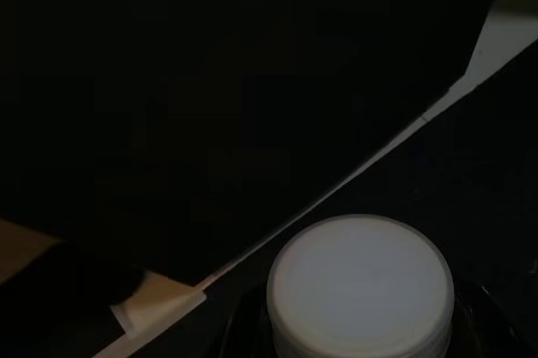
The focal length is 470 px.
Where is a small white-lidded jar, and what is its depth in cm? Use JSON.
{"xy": [360, 289], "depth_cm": 8.1}
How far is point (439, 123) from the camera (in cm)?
66.9
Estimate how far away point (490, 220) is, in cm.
62.0
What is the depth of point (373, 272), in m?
0.084
